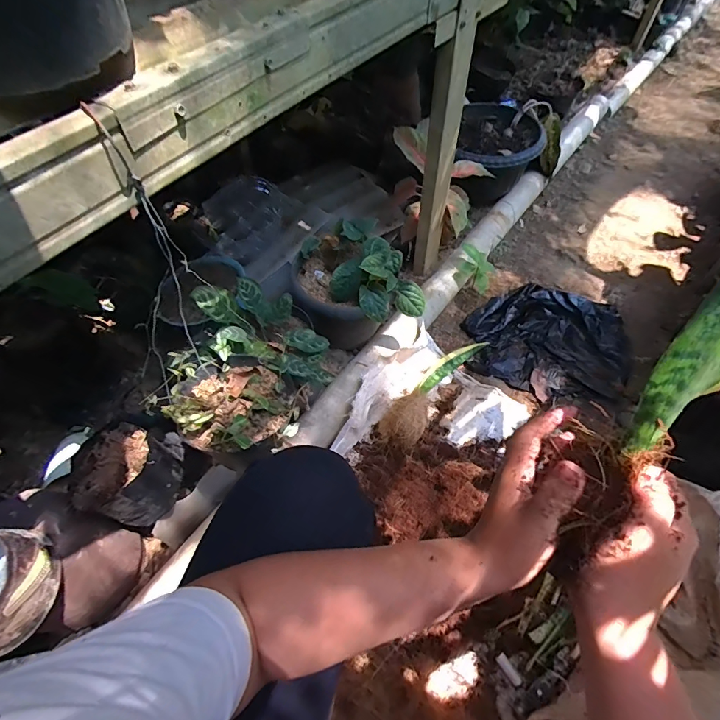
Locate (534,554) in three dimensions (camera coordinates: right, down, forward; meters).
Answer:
(0.120, 0.134, 0.283)

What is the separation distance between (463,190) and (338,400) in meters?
0.66

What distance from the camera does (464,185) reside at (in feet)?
3.57

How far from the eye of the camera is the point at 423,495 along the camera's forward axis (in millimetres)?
809

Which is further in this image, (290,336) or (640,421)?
(290,336)

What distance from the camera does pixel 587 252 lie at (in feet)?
4.33

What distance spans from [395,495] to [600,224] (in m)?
1.21

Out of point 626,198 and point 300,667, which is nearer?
point 300,667

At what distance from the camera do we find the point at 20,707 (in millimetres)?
176

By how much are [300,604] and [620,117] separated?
2.44 meters

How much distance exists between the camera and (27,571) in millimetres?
507

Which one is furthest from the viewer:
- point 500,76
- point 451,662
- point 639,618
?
point 500,76

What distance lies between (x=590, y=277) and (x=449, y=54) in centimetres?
81.2

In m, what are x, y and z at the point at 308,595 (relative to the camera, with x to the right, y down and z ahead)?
(-0.040, 0.185, 0.322)

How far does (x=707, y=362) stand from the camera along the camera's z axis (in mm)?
247

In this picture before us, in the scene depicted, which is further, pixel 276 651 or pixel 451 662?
pixel 451 662

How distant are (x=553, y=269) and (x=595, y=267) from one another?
0.14 m

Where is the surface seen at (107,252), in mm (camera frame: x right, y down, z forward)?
(-609, -259, 994)

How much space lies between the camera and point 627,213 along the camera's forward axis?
1434 millimetres

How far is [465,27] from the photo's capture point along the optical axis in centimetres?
69.3

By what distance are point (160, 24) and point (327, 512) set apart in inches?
20.19

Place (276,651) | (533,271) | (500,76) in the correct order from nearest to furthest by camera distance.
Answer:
1. (276,651)
2. (533,271)
3. (500,76)

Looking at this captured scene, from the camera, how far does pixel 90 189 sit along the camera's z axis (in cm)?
35.0
